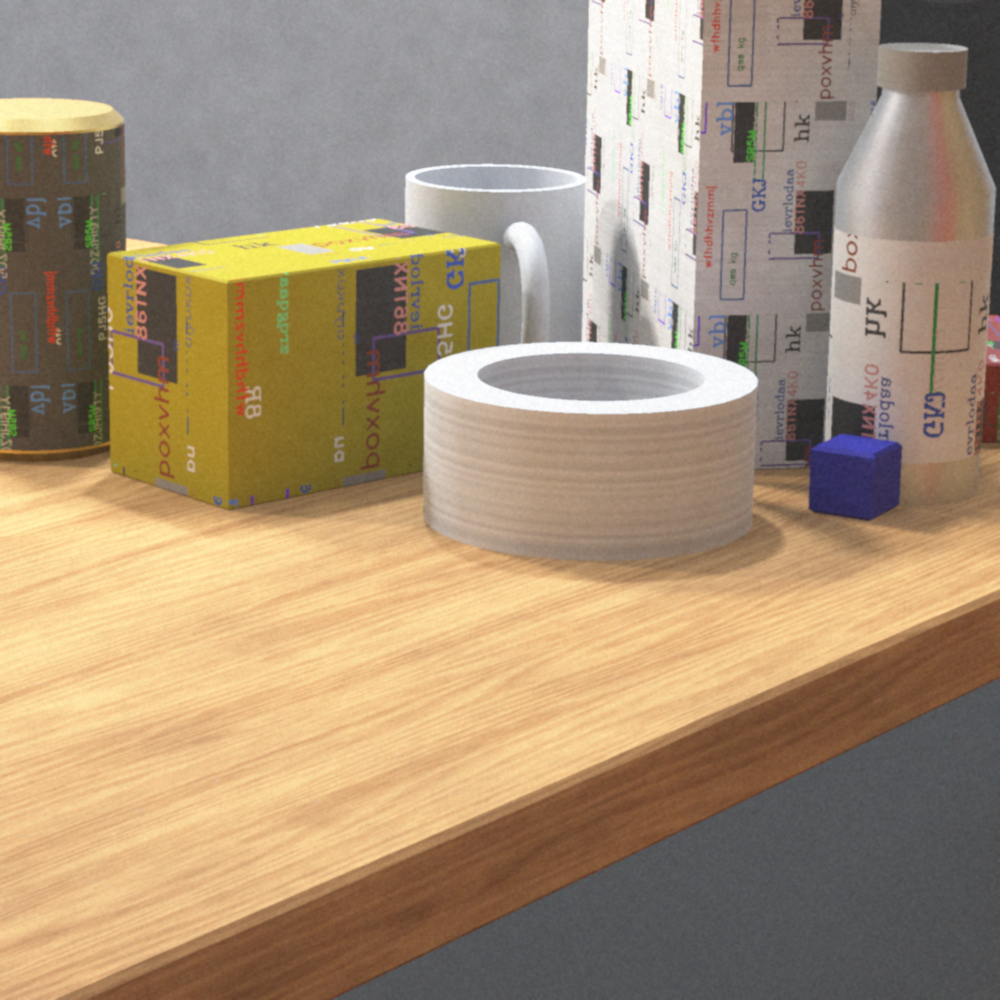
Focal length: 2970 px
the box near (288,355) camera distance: 100.0 centimeters
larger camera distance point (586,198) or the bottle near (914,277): Point (586,198)
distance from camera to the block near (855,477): 99.5 centimeters
